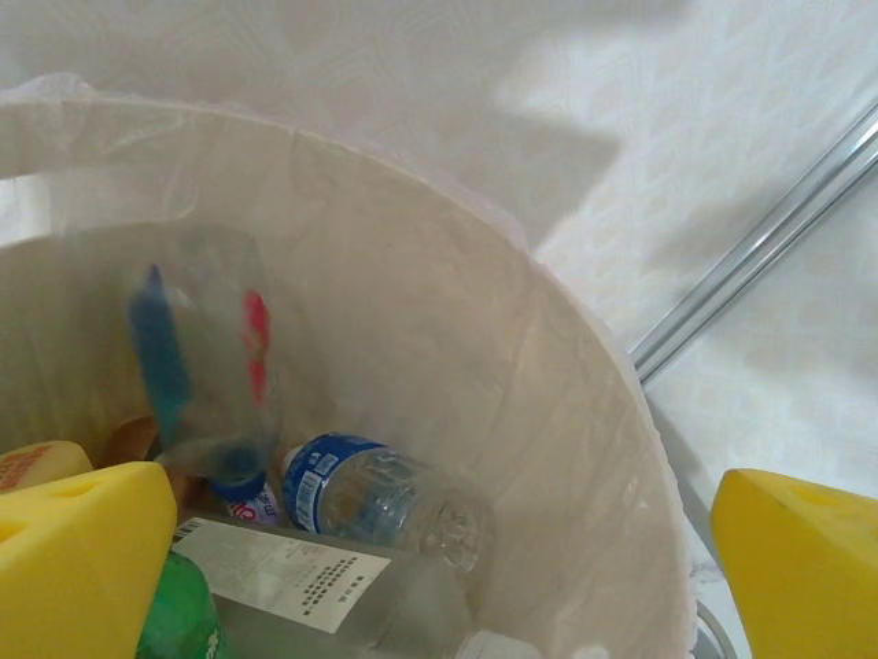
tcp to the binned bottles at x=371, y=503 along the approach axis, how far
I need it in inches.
About 4.3in, forward only.
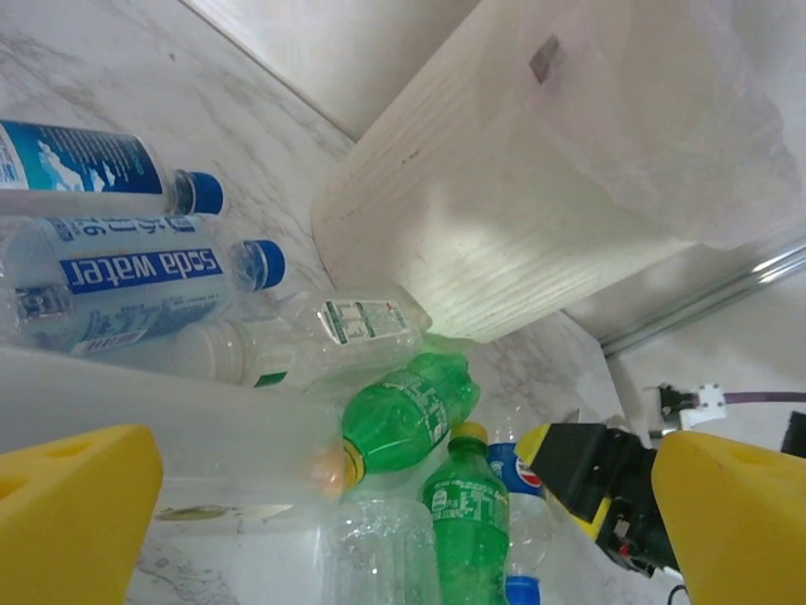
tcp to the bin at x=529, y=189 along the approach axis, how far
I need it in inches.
About 9.5in, forward only.
